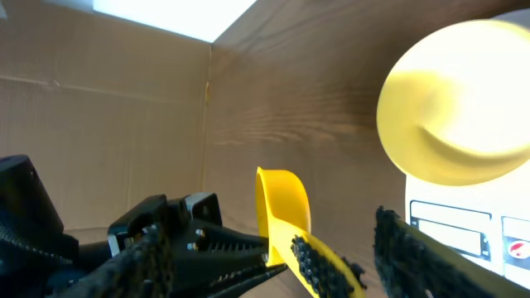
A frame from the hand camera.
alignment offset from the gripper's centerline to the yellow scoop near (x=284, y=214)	Right 1 cm; down 3 cm.
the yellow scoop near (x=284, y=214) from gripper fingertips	7 cm.
